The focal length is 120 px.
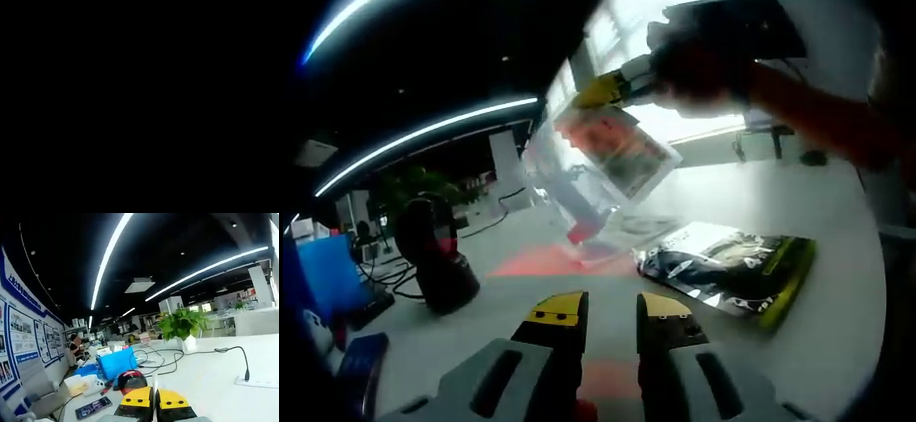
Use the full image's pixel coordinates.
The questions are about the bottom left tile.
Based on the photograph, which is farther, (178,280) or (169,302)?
(169,302)

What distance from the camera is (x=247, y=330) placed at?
0.632 meters

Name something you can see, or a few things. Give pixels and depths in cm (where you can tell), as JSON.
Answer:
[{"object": "blue box", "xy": [119, 361], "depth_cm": 64.3}, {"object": "potted plant", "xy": [183, 325], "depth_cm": 71.4}, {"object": "phone", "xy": [92, 408], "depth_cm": 31.9}, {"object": "power strip", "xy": [274, 383]}, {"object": "person", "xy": [76, 346]}, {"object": "scanner", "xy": [132, 379], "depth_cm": 29.7}]

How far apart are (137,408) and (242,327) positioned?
1044 millimetres

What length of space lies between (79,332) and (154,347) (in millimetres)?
5100

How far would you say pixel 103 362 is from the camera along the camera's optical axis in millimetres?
603

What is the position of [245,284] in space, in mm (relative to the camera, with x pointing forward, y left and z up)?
(3394, -4461, 1682)

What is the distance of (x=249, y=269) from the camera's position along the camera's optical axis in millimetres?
2847

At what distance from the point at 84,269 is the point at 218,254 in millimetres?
3716

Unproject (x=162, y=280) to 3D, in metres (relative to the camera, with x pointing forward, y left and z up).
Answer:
(4.206, -0.806, 1.431)

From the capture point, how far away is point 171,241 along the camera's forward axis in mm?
2188

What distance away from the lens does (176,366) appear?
1.839 ft

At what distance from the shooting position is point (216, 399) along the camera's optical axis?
0.212 m

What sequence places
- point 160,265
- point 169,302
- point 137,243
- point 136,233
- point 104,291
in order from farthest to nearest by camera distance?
point 169,302
point 104,291
point 160,265
point 137,243
point 136,233

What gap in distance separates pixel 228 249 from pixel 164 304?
11.619 feet

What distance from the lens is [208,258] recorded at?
9.055 ft

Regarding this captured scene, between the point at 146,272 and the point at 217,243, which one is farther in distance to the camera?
the point at 146,272

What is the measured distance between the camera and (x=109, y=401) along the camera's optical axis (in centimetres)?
35.4
